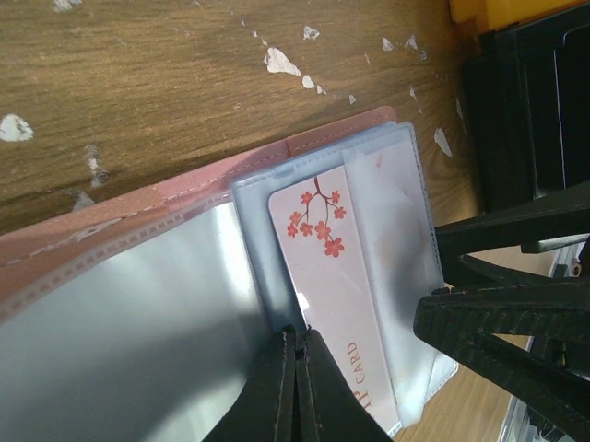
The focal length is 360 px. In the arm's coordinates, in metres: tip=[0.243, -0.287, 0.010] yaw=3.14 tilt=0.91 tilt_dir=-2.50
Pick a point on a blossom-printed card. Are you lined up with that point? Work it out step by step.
Blossom-printed card: at (312, 214)
Spot straight below the gripper: (288, 352)
Error right in the picture: about 0.001 m
Error up in the picture: about 0.036 m
Picture right, in the arm's axes = (cos(yaw), sin(yaw)) = (cos(3.14), sin(3.14)) = (-1.000, 0.002)
Picture up, in the arm's axes = (-sin(yaw), cos(yaw)) = (-0.002, -1.000)
Move = error right * picture right + error up * picture up = 0.001 * (-1.000, 0.002) + 0.036 * (-0.002, -1.000) = (-0.001, -0.036) m
New position = tip + move = (0.243, -0.287) + (-0.001, -0.036) = (0.242, -0.323) m
Length of the move = sqrt((-0.001)^2 + (-0.036)^2) = 0.036 m
Lined up (within 0.02 m)? 0.036 >= 0.02, so no
